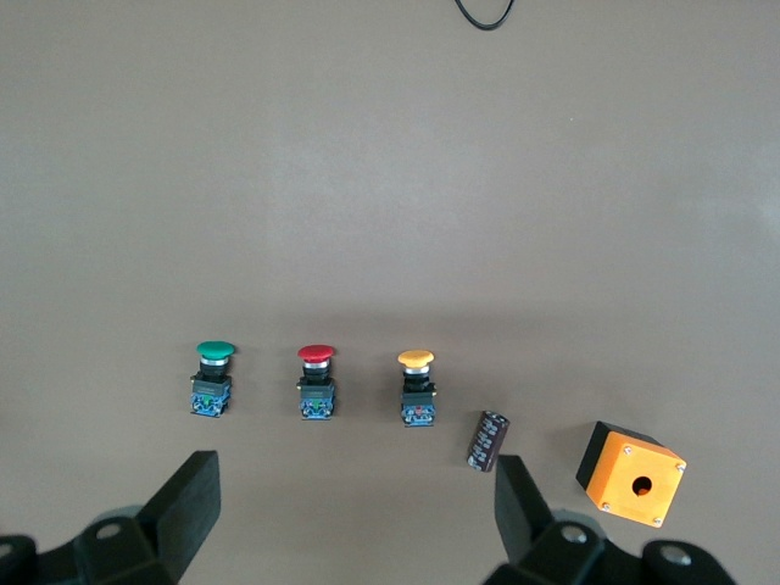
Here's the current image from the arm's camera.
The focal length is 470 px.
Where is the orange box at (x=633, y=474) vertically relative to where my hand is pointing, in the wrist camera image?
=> Down 16.5 cm.
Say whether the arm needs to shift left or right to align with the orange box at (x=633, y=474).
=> Right.
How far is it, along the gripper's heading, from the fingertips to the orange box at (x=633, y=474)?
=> 30.4 cm.
